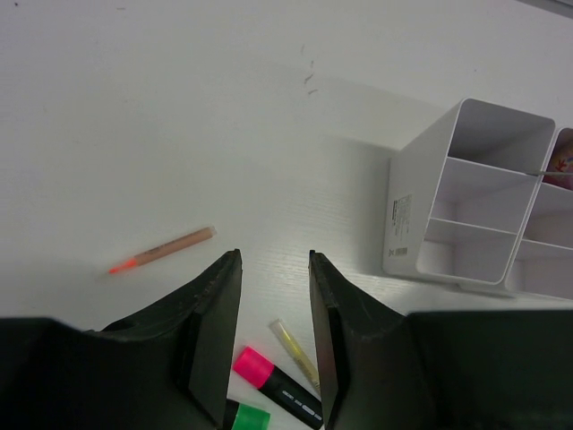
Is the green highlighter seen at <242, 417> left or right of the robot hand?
left
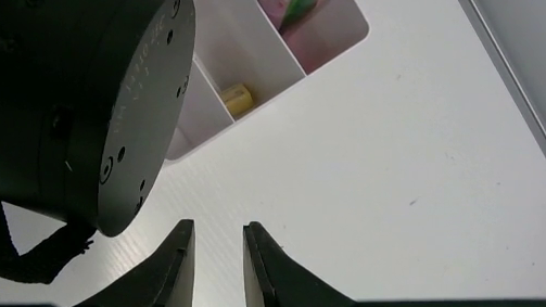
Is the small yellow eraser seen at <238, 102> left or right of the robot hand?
right
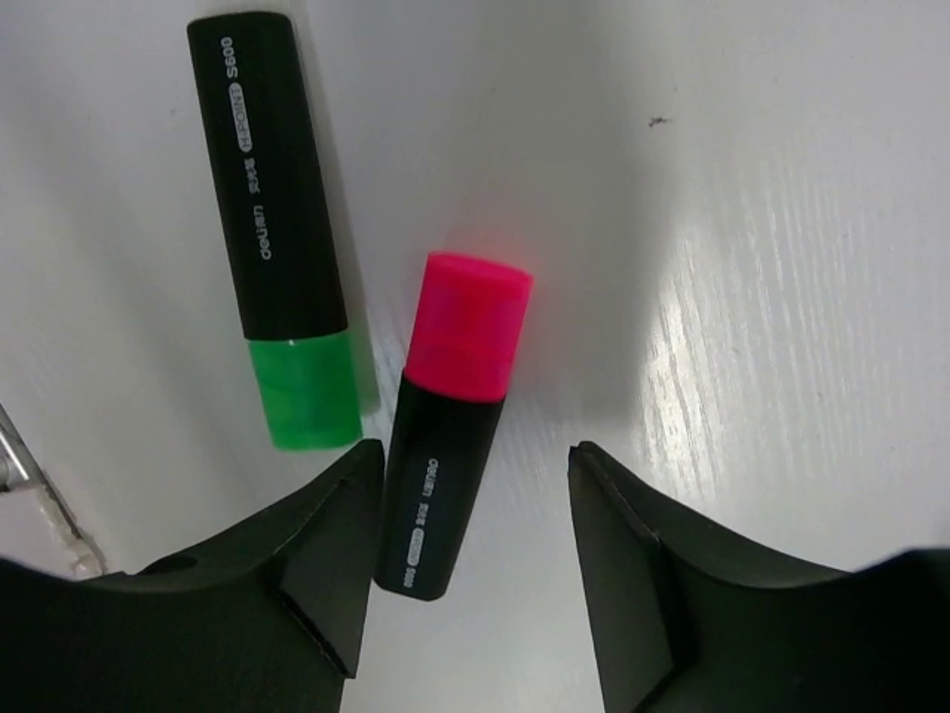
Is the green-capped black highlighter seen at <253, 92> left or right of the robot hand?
left
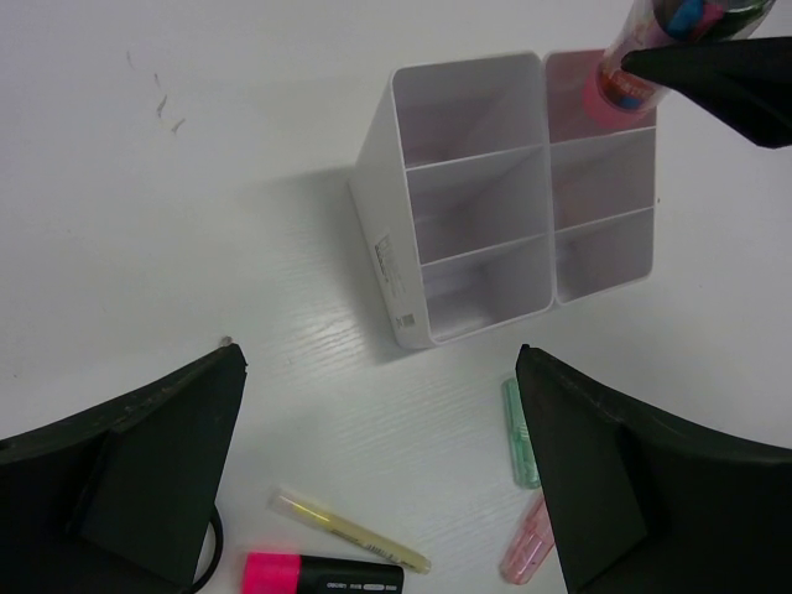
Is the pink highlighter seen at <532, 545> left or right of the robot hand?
right
